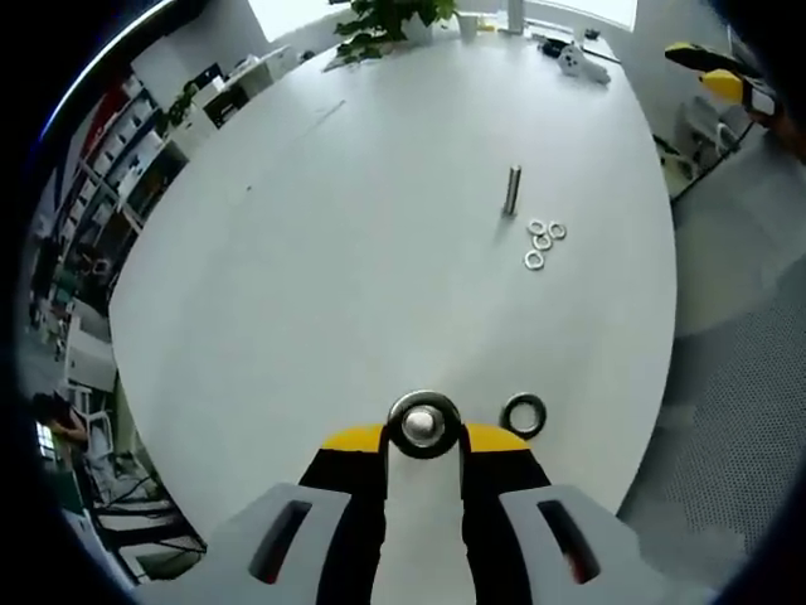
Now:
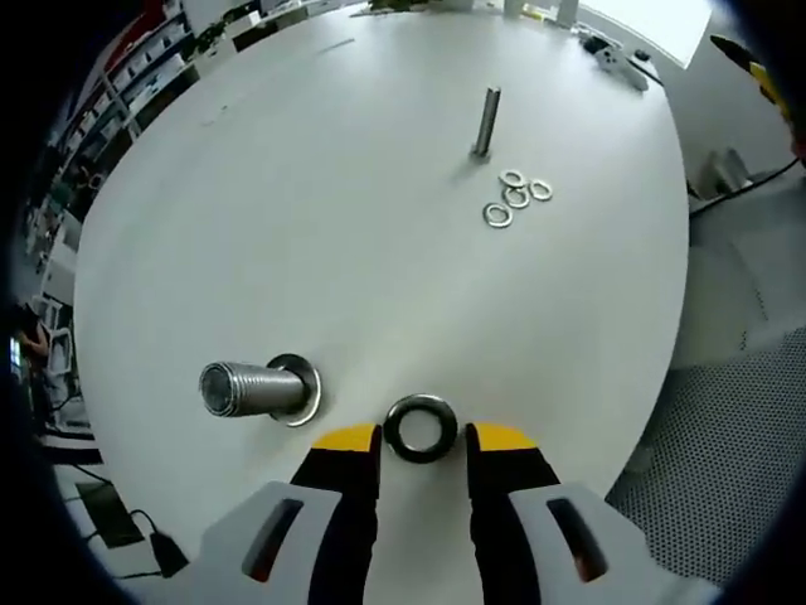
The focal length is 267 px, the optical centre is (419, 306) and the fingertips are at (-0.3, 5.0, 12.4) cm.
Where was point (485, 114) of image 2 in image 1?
[510, 187]
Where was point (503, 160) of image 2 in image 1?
[525, 213]
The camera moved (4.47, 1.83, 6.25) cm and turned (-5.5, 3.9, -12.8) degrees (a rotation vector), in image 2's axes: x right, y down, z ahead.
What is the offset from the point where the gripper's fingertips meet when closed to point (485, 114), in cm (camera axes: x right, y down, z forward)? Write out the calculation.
In image 1: (510, 187)
Lens distortion: too large to triangulate
Estimated depth ≈ 13.1 cm
Right of the camera ≈ 4.1 cm
Down from the camera ≈ -12.0 cm
From the fingertips = (right, down, depth) − fingertips = (4.1, -12.0, 13.1) − (-0.3, 5.0, 12.4) = (4.4, -17.0, 0.7) cm
Between the fingers? no
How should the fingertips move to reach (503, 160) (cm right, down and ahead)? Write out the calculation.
In image 1: (525, 213)
Lens distortion: too large to triangulate
Estimated depth ≈ 17.0 cm
Right of the camera ≈ 6.2 cm
Down from the camera ≈ -10.8 cm
From the fingertips = (right, down, depth) − fingertips = (6.2, -10.8, 17.0) − (-0.3, 5.0, 12.4) = (6.5, -15.8, 4.6) cm
Between the fingers? no
